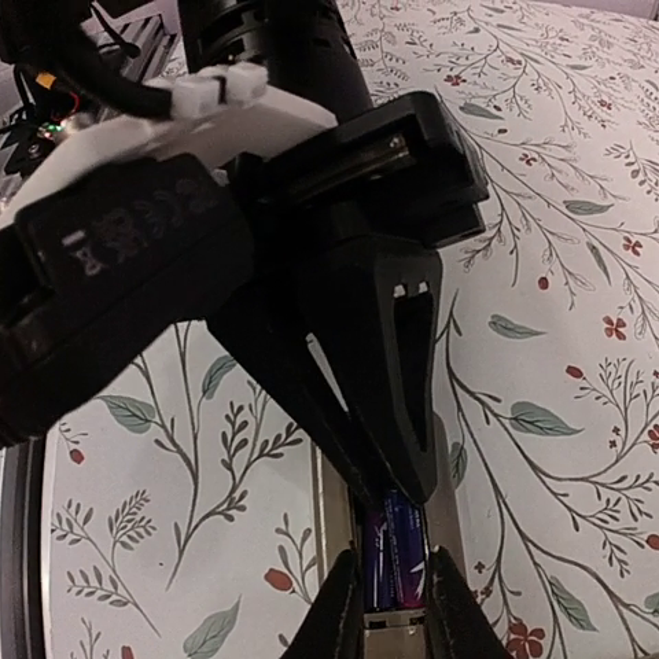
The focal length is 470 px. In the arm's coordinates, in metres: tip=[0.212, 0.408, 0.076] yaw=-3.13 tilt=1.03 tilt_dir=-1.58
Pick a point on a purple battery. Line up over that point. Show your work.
Purple battery: pixel (404, 518)
Where the gripper would land: (389, 575)
Error right in the picture ≈ 0.004 m
Error up in the picture ≈ 0.017 m
Picture right, in the arm's axes = (cos(yaw), sin(yaw)) = (cos(-3.13), sin(-3.13)) = (-1.000, -0.012)
Picture up, in the arm's axes = (-sin(yaw), cos(yaw)) = (0.012, -1.000)
Move = error right × picture right + error up × picture up = 0.004 × (-1.000, -0.012) + 0.017 × (0.012, -1.000) = (-0.004, -0.017) m
Goal = tip + move = (0.212, 0.408) + (-0.004, -0.017) = (0.208, 0.391) m
Distance to move = √((-0.004)² + (-0.017)²) = 0.017 m
Lined up before moving (within 0.02 m)? 0.017 < 0.02, so yes
